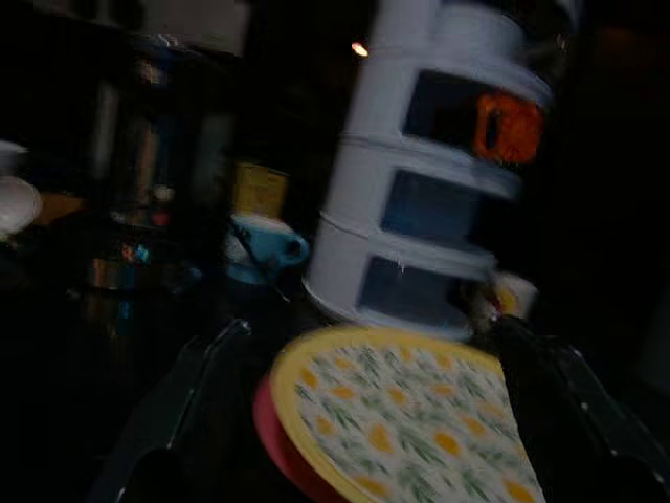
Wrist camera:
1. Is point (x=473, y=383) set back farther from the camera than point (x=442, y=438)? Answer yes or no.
Yes
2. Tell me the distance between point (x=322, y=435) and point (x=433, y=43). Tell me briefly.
About 40.9 centimetres, straight-line.
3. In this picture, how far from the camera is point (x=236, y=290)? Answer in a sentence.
The depth is 51.0 centimetres.
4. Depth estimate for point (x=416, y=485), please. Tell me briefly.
Estimated at 21.0 centimetres.
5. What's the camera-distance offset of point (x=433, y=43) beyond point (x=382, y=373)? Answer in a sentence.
Point (x=433, y=43) is farther by 15.3 centimetres.
